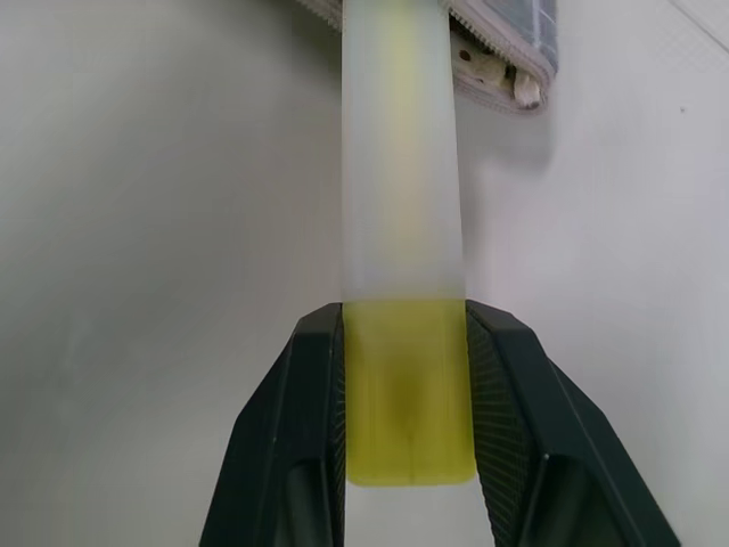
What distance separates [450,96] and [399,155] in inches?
0.79

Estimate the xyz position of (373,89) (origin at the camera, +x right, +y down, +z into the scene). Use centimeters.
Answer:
(0.3, -3.8, 9.4)

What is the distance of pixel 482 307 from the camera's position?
0.288 feet

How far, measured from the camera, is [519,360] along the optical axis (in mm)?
68

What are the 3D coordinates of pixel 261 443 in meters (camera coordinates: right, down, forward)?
(-0.013, 0.023, 0.061)

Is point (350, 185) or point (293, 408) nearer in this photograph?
point (293, 408)

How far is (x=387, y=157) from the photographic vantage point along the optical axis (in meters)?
0.09

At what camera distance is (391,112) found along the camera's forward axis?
0.09 meters

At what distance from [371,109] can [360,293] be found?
0.04 m

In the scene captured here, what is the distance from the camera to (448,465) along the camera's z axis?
8.1cm

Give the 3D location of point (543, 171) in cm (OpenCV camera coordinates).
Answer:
(6.5, -3.6, 15.8)

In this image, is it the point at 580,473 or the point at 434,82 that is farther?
the point at 434,82

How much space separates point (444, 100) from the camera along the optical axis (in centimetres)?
9.6

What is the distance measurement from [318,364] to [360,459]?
2.5cm

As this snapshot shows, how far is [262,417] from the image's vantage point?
64 millimetres

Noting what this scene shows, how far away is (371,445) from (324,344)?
2.4 cm

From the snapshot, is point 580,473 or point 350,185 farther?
point 350,185

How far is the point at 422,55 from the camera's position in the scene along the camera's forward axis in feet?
0.31

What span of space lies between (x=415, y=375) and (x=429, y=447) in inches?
0.52

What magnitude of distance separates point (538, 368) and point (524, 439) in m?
0.01

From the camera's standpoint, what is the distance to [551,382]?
6.5cm
